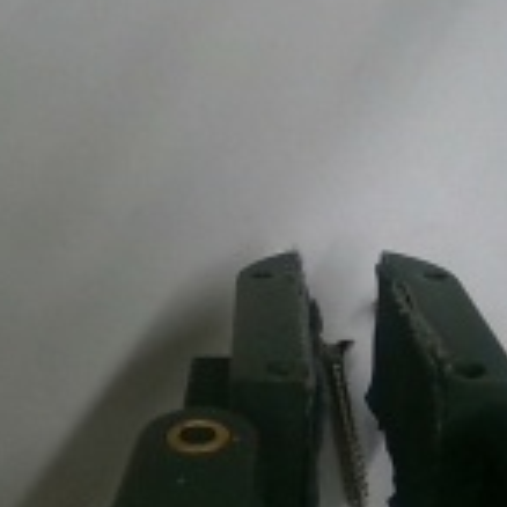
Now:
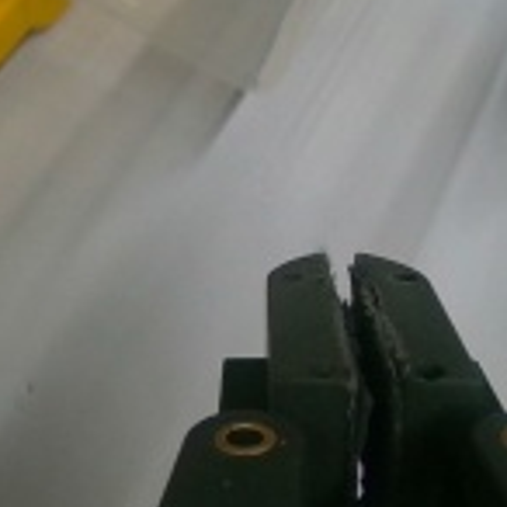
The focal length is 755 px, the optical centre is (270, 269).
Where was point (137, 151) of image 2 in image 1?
out of view
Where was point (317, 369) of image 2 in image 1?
on the gripper
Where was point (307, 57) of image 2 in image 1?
out of view
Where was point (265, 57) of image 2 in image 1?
out of view
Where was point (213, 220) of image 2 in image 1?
out of view
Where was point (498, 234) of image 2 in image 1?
out of view
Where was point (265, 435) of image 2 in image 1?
on the gripper
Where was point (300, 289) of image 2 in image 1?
on the gripper
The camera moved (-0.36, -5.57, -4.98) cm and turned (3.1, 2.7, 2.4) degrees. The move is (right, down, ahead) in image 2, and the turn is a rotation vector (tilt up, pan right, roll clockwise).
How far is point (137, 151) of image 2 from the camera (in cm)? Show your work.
Same point in image 1: out of view, so can't triangulate
Depth by eye ~ 21.0 cm
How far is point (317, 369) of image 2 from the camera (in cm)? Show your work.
Same point in image 1: it moves with the camera, so can't triangulate
Depth by eye ~ 8.0 cm
